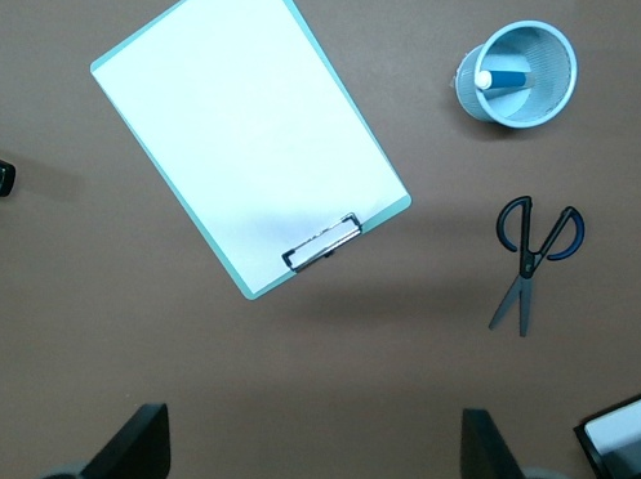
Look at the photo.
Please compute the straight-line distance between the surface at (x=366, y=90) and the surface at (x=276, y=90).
About 9.6 cm, straight-line.
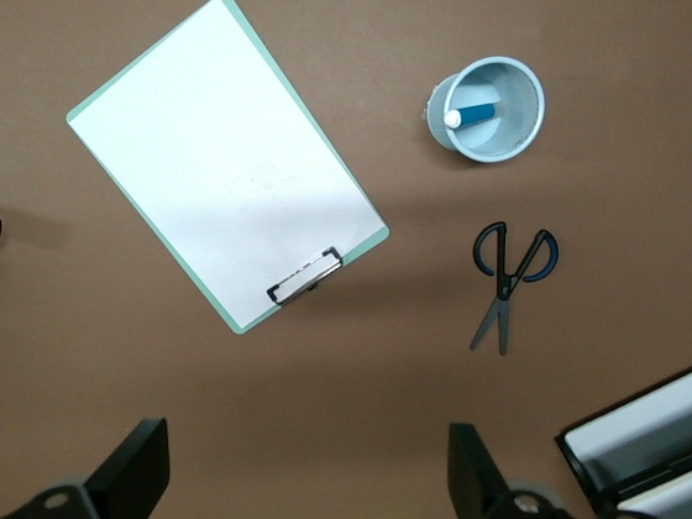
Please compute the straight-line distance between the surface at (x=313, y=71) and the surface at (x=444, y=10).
About 14.8 cm, straight-line.
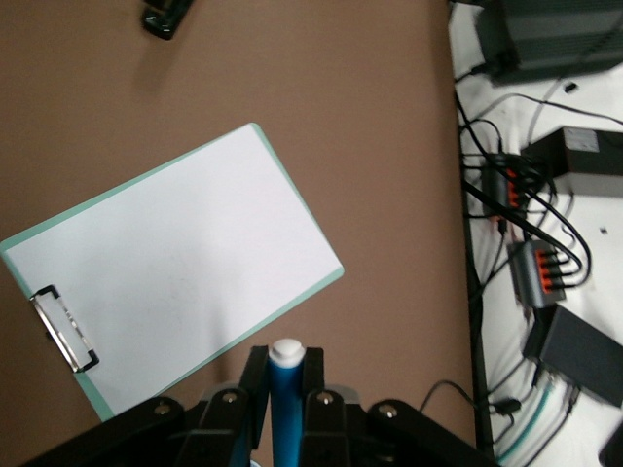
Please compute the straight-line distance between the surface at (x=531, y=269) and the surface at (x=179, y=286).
About 45.7 cm, straight-line.
